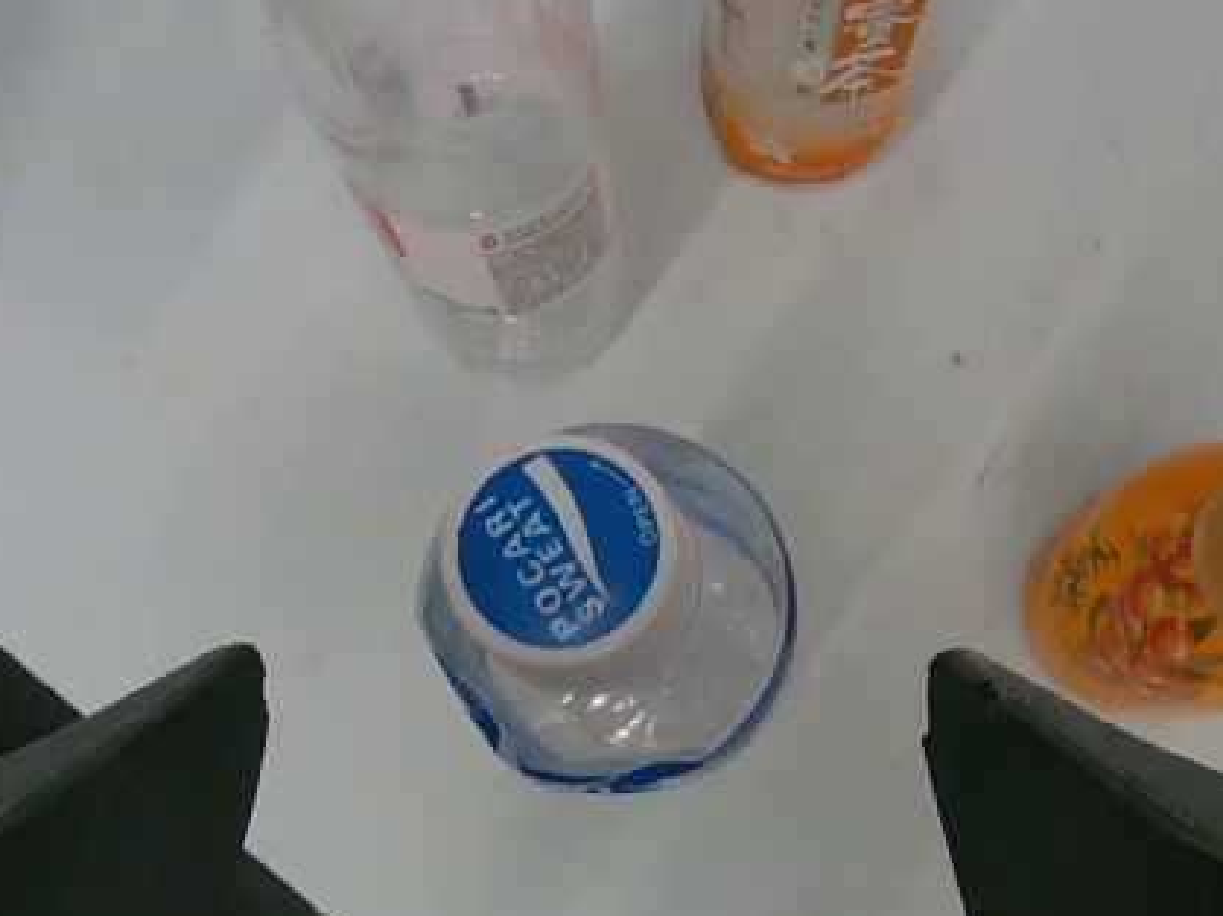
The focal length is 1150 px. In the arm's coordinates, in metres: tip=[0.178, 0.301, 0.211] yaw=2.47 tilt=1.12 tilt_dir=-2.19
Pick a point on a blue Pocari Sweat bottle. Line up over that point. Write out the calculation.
Blue Pocari Sweat bottle: pixel (608, 581)
Where the gripper would land: (590, 673)
Gap right in the picture ≈ 0.005 m
Gap up in the picture ≈ 0.009 m
Picture right, in the arm's axes = (cos(yaw), sin(yaw)) = (cos(2.47), sin(2.47)) = (-0.783, 0.622)
Picture up, in the arm's axes = (-sin(yaw), cos(yaw)) = (-0.622, -0.783)
Move = gap right × picture right + gap up × picture up = 0.005 × (-0.783, 0.622) + 0.009 × (-0.622, -0.783) = (-0.010, -0.004) m
Target = tip + move = (0.178, 0.301) + (-0.010, -0.004) = (0.168, 0.297) m
Length of the move = √((-0.010)² + (-0.004)²) = 0.011 m
Lined up before the move (within 0.02 m)? 0.011 < 0.02, so yes
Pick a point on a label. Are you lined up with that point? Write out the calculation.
Label: pixel (518, 266)
Where the gripper would land: (590, 673)
Gap right in the picture ≈ -0.032 m
Gap up in the picture ≈ 0.110 m
Picture right, in the arm's axes = (cos(yaw), sin(yaw)) = (cos(2.47), sin(2.47)) = (-0.783, 0.622)
Picture up, in the arm's axes = (-sin(yaw), cos(yaw)) = (-0.622, -0.783)
Move = gap right × picture right + gap up × picture up = -0.032 × (-0.783, 0.622) + 0.110 × (-0.622, -0.783) = (-0.043, -0.106) m
Target = tip + move = (0.178, 0.301) + (-0.043, -0.106) = (0.135, 0.195) m
Length of the move = √((-0.043)² + (-0.106)²) = 0.114 m
Lined up (within 0.02 m)? 0.114 ≥ 0.02, so no
